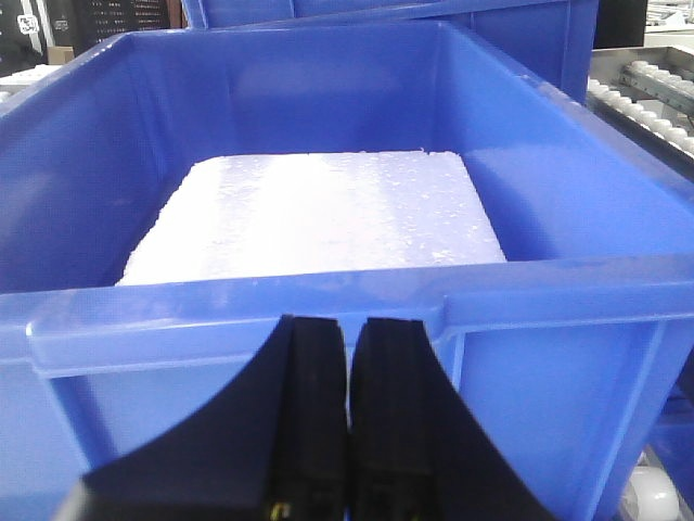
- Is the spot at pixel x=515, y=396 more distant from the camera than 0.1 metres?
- Yep.
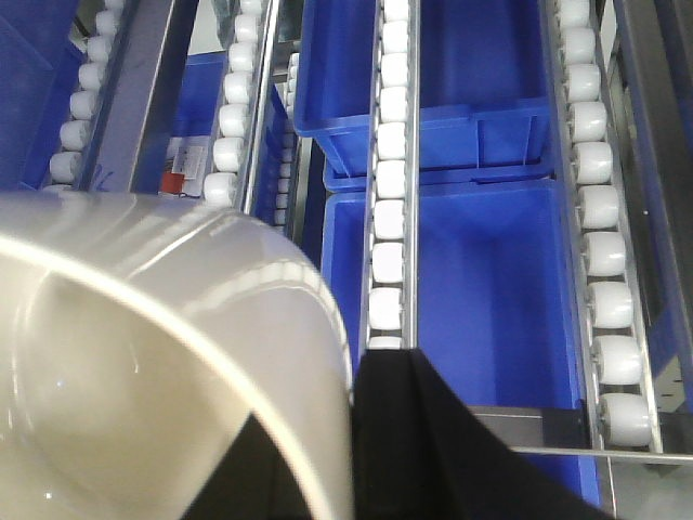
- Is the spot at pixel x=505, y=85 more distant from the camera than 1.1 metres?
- Nope.
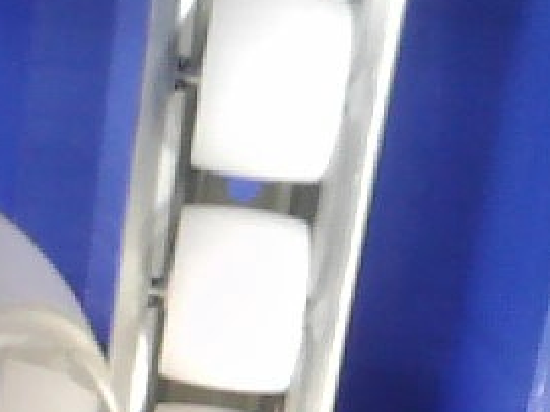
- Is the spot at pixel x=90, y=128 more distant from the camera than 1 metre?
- Nope.
